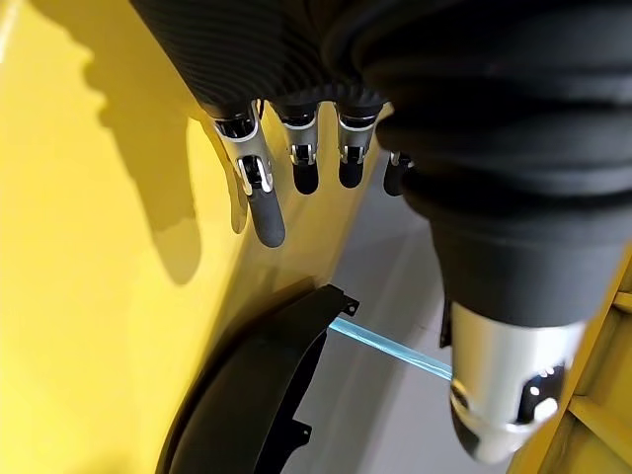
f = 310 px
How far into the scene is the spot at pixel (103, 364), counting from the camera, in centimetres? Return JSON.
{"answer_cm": 11.3}

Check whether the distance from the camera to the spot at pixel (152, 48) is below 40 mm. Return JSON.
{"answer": false}

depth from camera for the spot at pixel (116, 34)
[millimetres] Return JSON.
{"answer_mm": 76}

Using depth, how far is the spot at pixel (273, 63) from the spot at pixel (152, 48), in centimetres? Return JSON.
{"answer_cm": 4.1}

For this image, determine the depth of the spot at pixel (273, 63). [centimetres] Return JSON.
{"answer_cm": 7.3}

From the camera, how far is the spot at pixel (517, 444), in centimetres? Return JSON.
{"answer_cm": 7.1}

